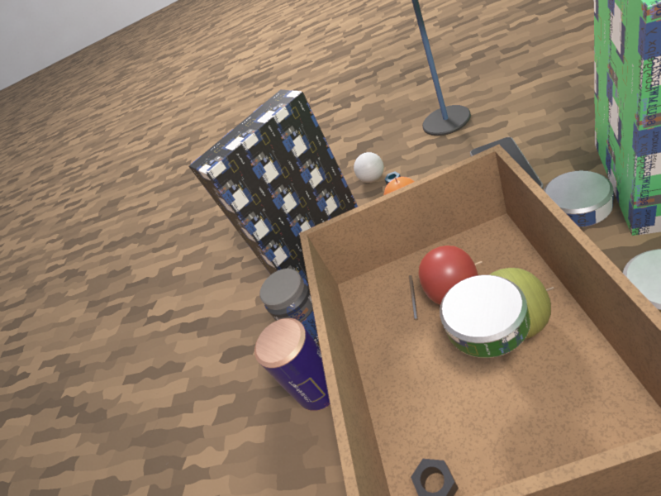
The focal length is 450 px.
Query: hey which is further back, the can located at column 294, row 362 or the ball located at column 368, row 167
Format: JSON
Result: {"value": "ball"}
Query: At what distance from the camera does the nut located at column 429, row 469 appear, in centimetres? Format: JSON
Result: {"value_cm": 46.4}
Query: What distance separates the spot at pixel column 458, row 188 from the camera, in centimetres? Format: JSON
Result: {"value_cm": 63.0}
Query: Is the spot at pixel column 579, row 267 further away from the camera than the spot at pixel column 253, row 261? Format: JSON
Result: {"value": false}
Query: What is the true 3D distance from the ball located at column 368, row 167 to the can located at column 294, row 362, in centimetres? Format: JSON
Result: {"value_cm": 43.9}
Query: With the spot at pixel column 653, row 297 as zero, what's the depth of the spot at pixel column 278, row 177, in centimetres? Format: JSON
Result: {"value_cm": 16.4}
Query: the depth at the spot at pixel column 493, row 54, in centimetres? Format: JSON
Result: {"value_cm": 101.4}
Query: Depth of the spot at pixel column 469, row 328 from the viewer, in centimetres? Format: JSON
Result: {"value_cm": 43.8}
